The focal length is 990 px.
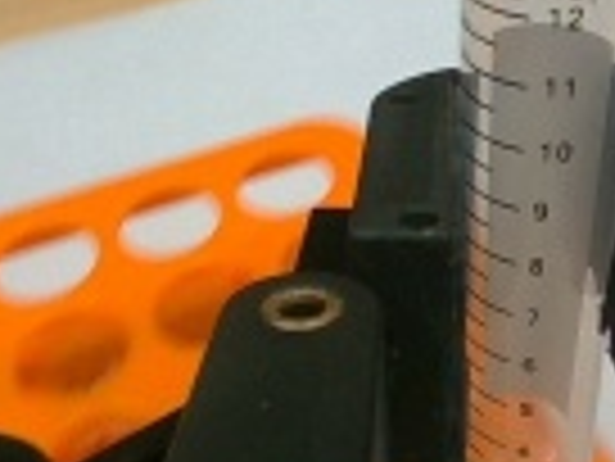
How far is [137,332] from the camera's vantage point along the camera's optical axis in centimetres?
17.0

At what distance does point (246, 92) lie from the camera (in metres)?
0.290

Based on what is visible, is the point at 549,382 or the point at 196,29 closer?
the point at 549,382

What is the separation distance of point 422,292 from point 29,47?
266 mm

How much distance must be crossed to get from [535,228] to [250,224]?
4.28 inches

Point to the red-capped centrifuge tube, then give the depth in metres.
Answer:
(553, 101), 0.071 metres

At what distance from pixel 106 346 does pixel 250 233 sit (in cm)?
3.2

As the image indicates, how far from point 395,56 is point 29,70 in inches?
4.34

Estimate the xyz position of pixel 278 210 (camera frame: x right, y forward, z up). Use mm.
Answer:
(-5, 189, 4)

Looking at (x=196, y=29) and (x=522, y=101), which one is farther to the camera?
(x=196, y=29)

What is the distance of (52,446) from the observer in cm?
15.5

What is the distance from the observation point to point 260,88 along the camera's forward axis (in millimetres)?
291

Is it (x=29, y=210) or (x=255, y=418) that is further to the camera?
(x=29, y=210)

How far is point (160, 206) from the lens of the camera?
0.193 meters

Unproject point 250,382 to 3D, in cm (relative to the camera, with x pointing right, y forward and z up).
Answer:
(-0.3, 6.5, -1.0)

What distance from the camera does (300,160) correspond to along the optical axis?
0.645 ft

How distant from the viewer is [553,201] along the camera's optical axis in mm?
78

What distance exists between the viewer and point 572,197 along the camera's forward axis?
0.255 ft
